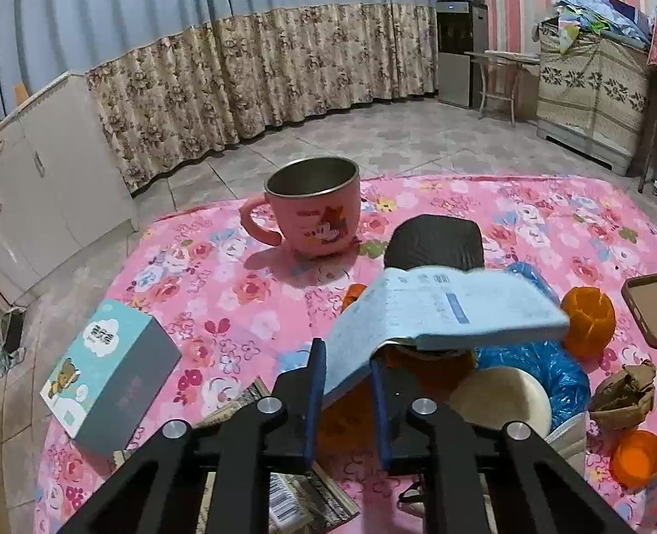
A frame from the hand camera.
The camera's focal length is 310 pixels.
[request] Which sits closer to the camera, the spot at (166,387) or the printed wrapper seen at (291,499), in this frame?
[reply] printed wrapper seen at (291,499)
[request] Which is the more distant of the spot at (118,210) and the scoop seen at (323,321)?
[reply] Can't see any scoop.
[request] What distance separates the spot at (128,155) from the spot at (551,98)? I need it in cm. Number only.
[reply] 278.7
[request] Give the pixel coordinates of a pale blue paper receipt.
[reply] (441,308)
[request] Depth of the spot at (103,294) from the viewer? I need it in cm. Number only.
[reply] 105.2
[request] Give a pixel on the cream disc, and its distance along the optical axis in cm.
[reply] (501,399), 12.4 cm
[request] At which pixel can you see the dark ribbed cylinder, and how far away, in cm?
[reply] (435,243), 17.0 cm
